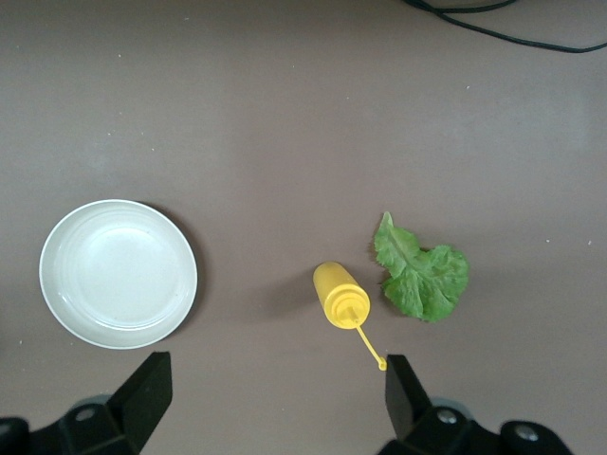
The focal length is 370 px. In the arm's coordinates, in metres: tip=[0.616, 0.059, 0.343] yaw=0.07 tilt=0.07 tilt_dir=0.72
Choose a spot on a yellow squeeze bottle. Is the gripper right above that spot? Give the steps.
Yellow squeeze bottle: at (340, 294)
Going straight down, the gripper lands at: (282, 253)
Error right in the picture ≈ 0.059 m
Error up in the picture ≈ -0.023 m
Picture right, in the arm's axes = (cos(yaw), sin(yaw)) = (cos(0.07), sin(0.07)) = (0.998, 0.070)
Picture up, in the arm's axes = (-sin(yaw), cos(yaw)) = (-0.070, 0.998)
Move = error right × picture right + error up × picture up = 0.059 × (0.998, 0.070) + (-0.023) × (-0.070, 0.998) = (0.060, -0.019) m
Goal = tip + move = (0.616, 0.059) + (0.060, -0.019) = (0.676, 0.040) m
Distance to move = √(0.060² + (-0.019)²) = 0.063 m
Lined up (within 0.02 m)? 0.063 ≥ 0.02, so no
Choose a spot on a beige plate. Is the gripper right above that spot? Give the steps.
Beige plate: at (118, 272)
Going straight down, the gripper lands at: (282, 253)
Error right in the picture ≈ -0.222 m
Error up in the picture ≈ -0.021 m
Picture right, in the arm's axes = (cos(yaw), sin(yaw)) = (cos(0.07), sin(0.07)) = (0.998, 0.070)
Picture up, in the arm's axes = (-sin(yaw), cos(yaw)) = (-0.070, 0.998)
Move = error right × picture right + error up × picture up = -0.222 × (0.998, 0.070) + (-0.021) × (-0.070, 0.998) = (-0.220, -0.036) m
Goal = tip + move = (0.616, 0.059) + (-0.220, -0.036) = (0.396, 0.023) m
Distance to move = √((-0.220)² + (-0.036)²) = 0.223 m
Lined up (within 0.02 m)? 0.223 ≥ 0.02, so no
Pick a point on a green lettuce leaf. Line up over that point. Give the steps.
Green lettuce leaf: at (422, 276)
Going straight down, the gripper lands at: (282, 253)
Error right in the picture ≈ 0.193 m
Error up in the picture ≈ -0.036 m
Picture right, in the arm's axes = (cos(yaw), sin(yaw)) = (cos(0.07), sin(0.07)) = (0.998, 0.070)
Picture up, in the arm's axes = (-sin(yaw), cos(yaw)) = (-0.070, 0.998)
Move = error right × picture right + error up × picture up = 0.193 × (0.998, 0.070) + (-0.036) × (-0.070, 0.998) = (0.195, -0.022) m
Goal = tip + move = (0.616, 0.059) + (0.195, -0.022) = (0.811, 0.037) m
Distance to move = √(0.195² + (-0.022)²) = 0.196 m
Lined up before moving (within 0.02 m)? 0.196 ≥ 0.02, so no
